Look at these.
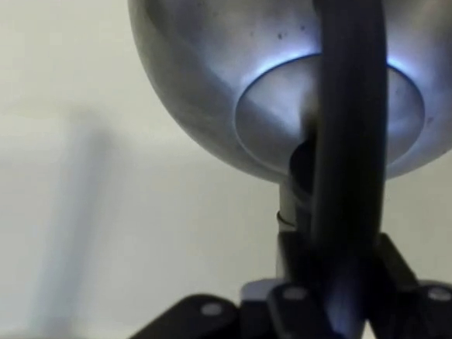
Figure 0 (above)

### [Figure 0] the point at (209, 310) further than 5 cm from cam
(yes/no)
Yes.

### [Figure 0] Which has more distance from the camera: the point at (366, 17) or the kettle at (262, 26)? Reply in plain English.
The farther one is the kettle at (262, 26).

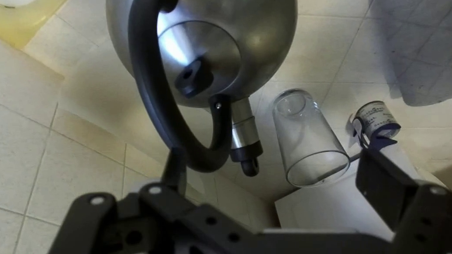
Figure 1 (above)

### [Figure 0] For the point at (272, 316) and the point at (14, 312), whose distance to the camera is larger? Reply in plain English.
The point at (14, 312) is more distant.

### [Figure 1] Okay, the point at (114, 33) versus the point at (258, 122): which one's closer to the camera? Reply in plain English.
The point at (114, 33) is nearer the lens.

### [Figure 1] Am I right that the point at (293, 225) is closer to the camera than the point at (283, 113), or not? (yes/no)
No.

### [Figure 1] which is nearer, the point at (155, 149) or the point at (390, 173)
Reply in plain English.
The point at (390, 173).

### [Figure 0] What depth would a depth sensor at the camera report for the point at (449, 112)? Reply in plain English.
Somewhere near 19.2 cm.

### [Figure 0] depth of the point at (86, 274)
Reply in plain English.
The depth is 39.0 cm.

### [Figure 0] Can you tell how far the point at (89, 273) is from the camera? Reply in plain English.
Depth: 39.0 cm.

